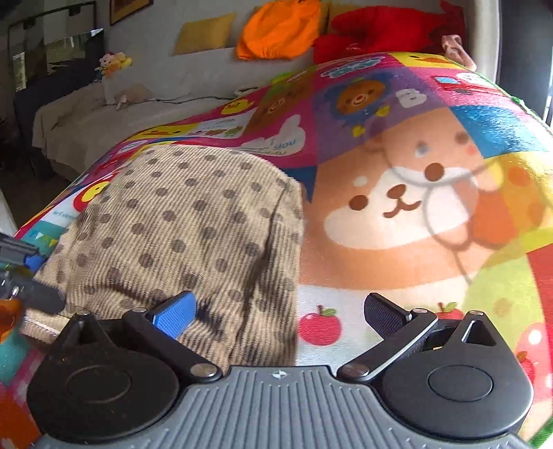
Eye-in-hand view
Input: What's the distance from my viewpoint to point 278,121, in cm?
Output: 48.2 cm
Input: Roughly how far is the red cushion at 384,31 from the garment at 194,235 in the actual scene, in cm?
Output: 84.3 cm
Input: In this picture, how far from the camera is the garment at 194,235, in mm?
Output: 154 mm
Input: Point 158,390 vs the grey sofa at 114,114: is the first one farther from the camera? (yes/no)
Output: No
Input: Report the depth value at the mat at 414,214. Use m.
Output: 0.209 m
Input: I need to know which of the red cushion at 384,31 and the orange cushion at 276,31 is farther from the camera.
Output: The orange cushion
